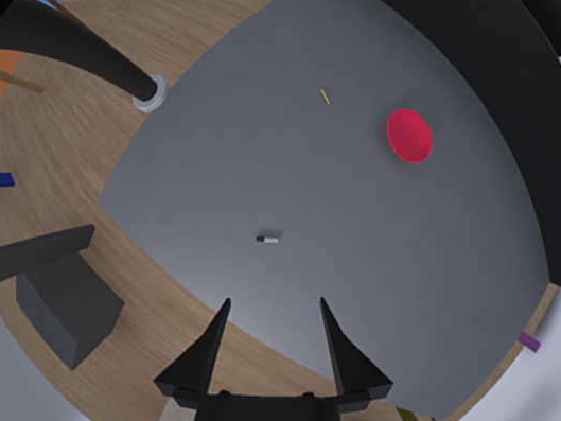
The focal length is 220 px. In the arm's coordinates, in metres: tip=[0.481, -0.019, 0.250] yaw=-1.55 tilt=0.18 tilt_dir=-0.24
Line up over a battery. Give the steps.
Battery: at (267, 239)
Spot straight below the gripper: (274, 233)
Offset right in the image ≈ -0.014 m
Offset up in the image ≈ -0.009 m
Image right, in the arm's axes = (cos(yaw), sin(yaw)) = (cos(-1.55), sin(-1.55)) = (0.021, -1.000)
Image up, in the arm's axes = (-sin(yaw), cos(yaw)) = (1.000, 0.021)
Move = offset right × image right + offset up × image up = -0.014 × (0.021, -1.000) + (-0.009) × (1.000, 0.021) = (-0.009, 0.014) m
Goal = tip + move = (0.481, -0.019) + (-0.009, 0.014) = (0.472, -0.005) m
Distance to move = √((-0.009)² + 0.014²) = 0.017 m
Lined up already (within 0.02 m)? 0.017 < 0.02, so yes
